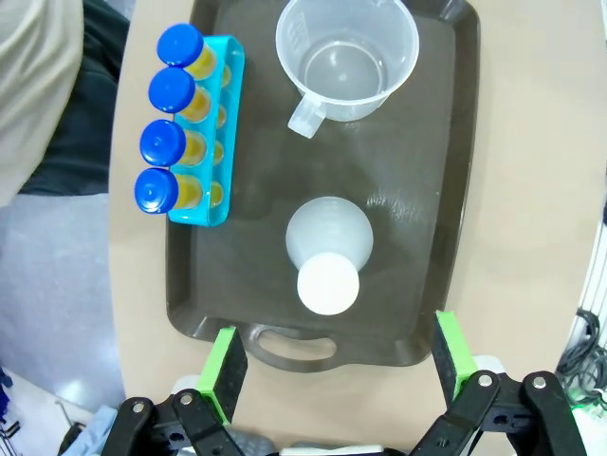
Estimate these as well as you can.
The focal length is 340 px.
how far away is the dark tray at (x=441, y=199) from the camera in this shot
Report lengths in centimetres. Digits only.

32.6

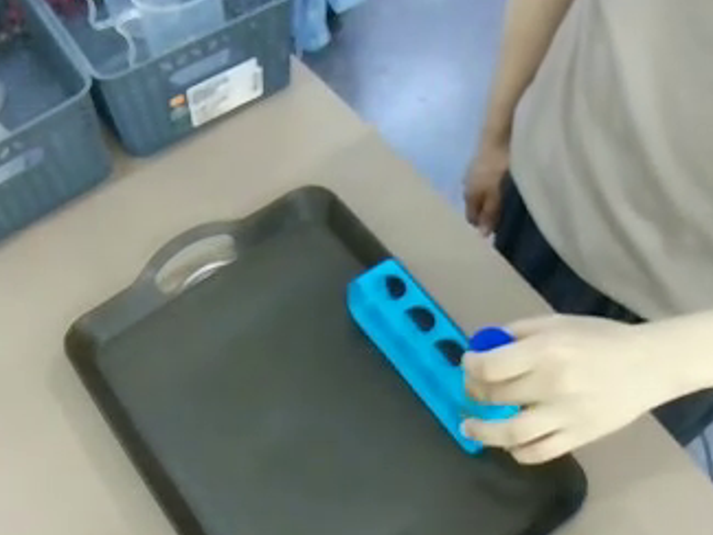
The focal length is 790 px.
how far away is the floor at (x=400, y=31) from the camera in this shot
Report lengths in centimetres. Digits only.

229.7

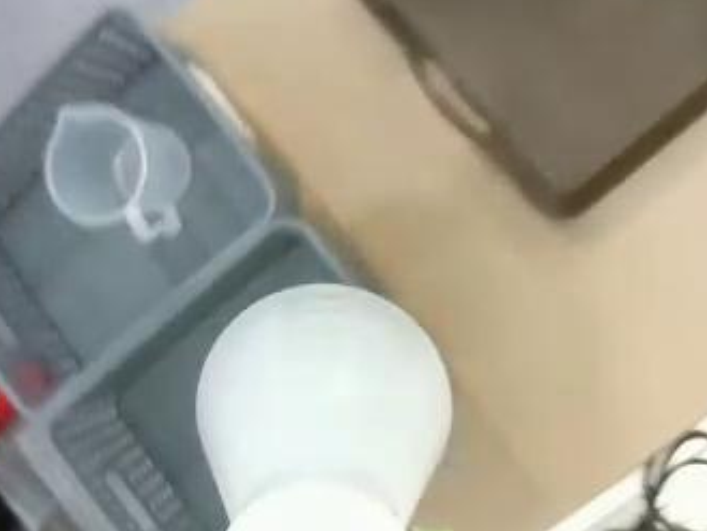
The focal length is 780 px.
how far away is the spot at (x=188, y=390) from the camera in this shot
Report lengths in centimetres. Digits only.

73.9

